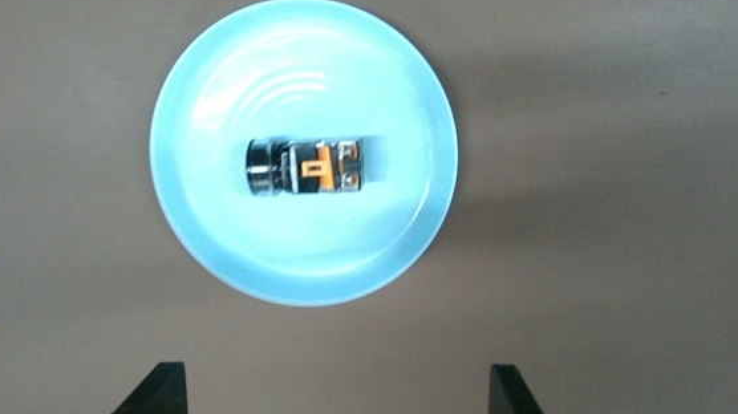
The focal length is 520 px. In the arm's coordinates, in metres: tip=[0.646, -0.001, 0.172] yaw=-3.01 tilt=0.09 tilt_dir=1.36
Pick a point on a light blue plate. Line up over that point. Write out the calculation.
Light blue plate: at (291, 67)
Where the gripper would land: (362, 248)
Offset right in the image ~ -0.041 m
Offset up in the image ~ 0.114 m
Image right, in the arm's axes = (cos(yaw), sin(yaw)) = (cos(-3.01), sin(-3.01)) = (-0.991, -0.131)
Image up, in the arm's axes = (-sin(yaw), cos(yaw)) = (0.131, -0.991)
Move = offset right * image right + offset up * image up = -0.041 * (-0.991, -0.131) + 0.114 * (0.131, -0.991) = (0.056, -0.108) m
New position = tip + move = (0.646, -0.001) + (0.056, -0.108) = (0.702, -0.109) m
Length of the move = sqrt(0.056**2 + (-0.108)**2) = 0.122 m
Lined up before moving (within 0.02 m)? 0.122 >= 0.02, so no
